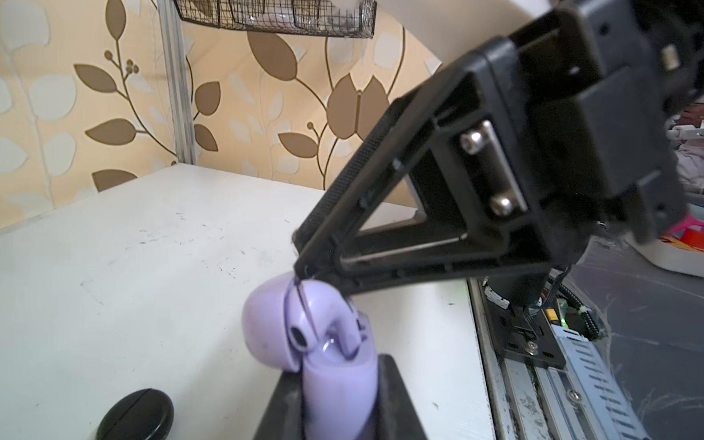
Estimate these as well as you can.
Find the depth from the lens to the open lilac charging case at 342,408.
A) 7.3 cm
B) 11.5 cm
A
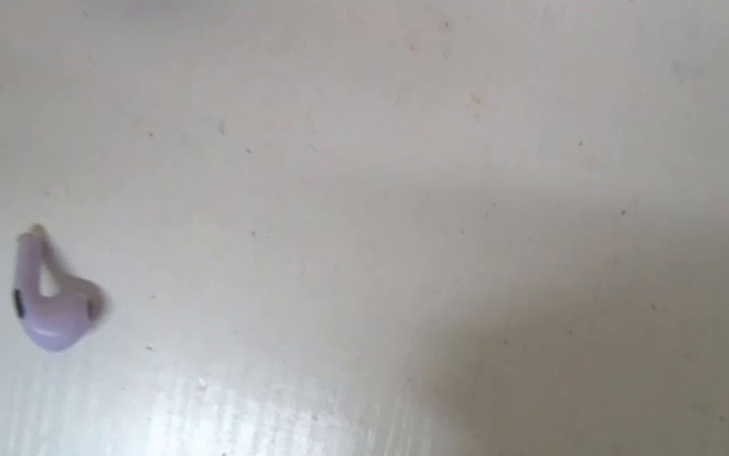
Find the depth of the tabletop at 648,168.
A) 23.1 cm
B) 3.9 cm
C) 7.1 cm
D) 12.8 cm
D
